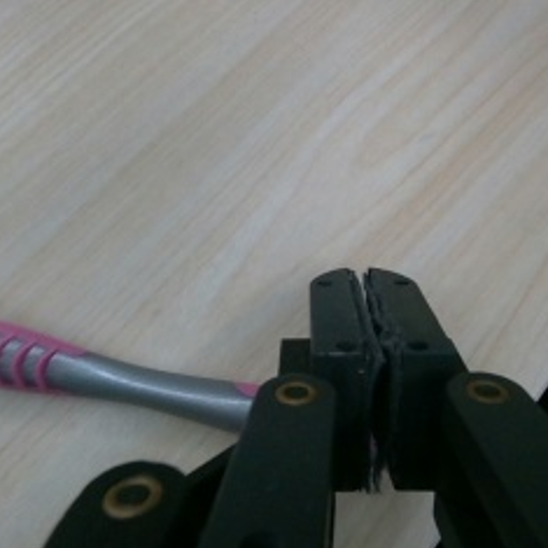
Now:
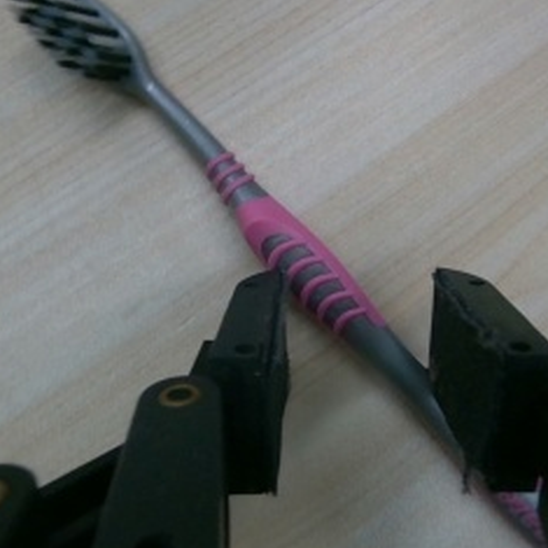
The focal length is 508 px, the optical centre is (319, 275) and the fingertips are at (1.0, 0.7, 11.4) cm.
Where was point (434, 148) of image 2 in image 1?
[143, 178]
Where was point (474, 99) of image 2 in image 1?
[178, 123]
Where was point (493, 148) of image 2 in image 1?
[204, 162]
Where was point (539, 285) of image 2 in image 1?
[274, 281]
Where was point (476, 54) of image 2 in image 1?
[175, 84]
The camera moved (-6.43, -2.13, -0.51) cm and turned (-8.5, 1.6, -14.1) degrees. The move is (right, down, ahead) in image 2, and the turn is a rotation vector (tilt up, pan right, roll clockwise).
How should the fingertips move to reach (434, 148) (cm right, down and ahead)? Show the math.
Match in image 1: (143, 178)
Lens distortion: small
With the camera's turn undone = (143, 178) rotated by (8.5, -1.6, 14.1) degrees = (159, 51)
Shift in x = 159 - 434 = -275 px
Pixels from centre = 159 - 319 = -160 px
Depth = (focal length * move right - pixels from centre * move ahead) / shift = (508 * (-6.43) - (-160) * (-0.51)) / (-275) = (-3266.44 - 81.6) / (-275) = -3348.04 / (-275) = 12.2 cm
Right of the camera = (x - centre x) * depth / focal length = (434 - 319) * 12.2 / 508 = 2.8 cm
Down from the camera = (y - centre y) * depth / focal length = (148 - 275) * 12.2 / 508 = -3.0 cm
Offset = (right, down, depth) - fingertips = (2.8, -3.0, 12.2) - (1.0, 0.7, 11.4) = (1.8, -3.7, 0.8) cm
Is that point where the fingertips would close? no
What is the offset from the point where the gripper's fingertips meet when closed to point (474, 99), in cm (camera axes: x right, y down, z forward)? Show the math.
Match in image 1: (178, 123)
Lens distortion: small
With the camera's turn undone = (178, 123) rotated by (8.5, -1.6, 14.1) degrees = (207, 1)
Shift in x = 207 - 474 = -267 px
Pixels from centre = 207 - 319 = -112 px
Depth = (focal length * move right - pixels from centre * move ahead) / shift = (508 * (-6.43) - (-112) * (-0.51)) / (-267) = (-3266.44 - 57.12) / (-267) = -3323.56 / (-267) = 12.4 cm
Right of the camera = (x - centre x) * depth / focal length = (474 - 319) * 12.4 / 508 = 3.8 cm
Down from the camera = (y - centre y) * depth / focal length = (99 - 275) * 12.4 / 508 = -4.3 cm
Offset = (right, down, depth) - fingertips = (3.8, -4.3, 12.4) - (1.0, 0.7, 11.4) = (2.8, -5.0, 1.0) cm
Is that point where the fingertips would close? no
